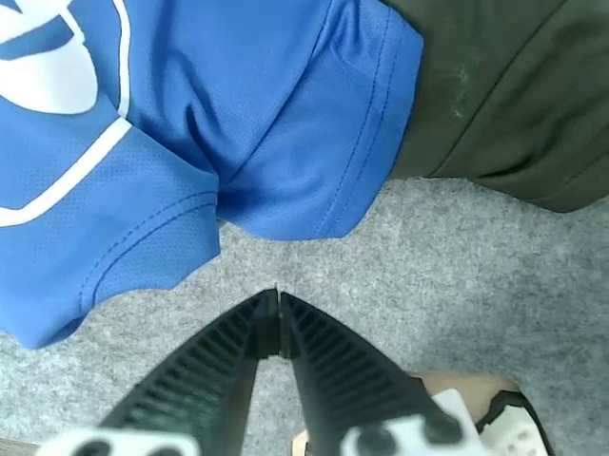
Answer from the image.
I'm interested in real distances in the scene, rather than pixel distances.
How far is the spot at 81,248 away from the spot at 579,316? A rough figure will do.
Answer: roughly 0.23 meters
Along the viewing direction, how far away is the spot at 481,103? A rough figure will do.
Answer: roughly 0.19 meters
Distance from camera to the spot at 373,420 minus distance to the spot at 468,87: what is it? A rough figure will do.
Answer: roughly -0.11 meters
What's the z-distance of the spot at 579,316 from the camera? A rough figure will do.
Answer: roughly 0.22 meters
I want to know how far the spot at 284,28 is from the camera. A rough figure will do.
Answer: roughly 0.17 meters
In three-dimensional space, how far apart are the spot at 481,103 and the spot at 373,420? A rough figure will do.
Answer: roughly 0.15 meters
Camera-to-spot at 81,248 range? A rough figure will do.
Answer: roughly 0.15 meters
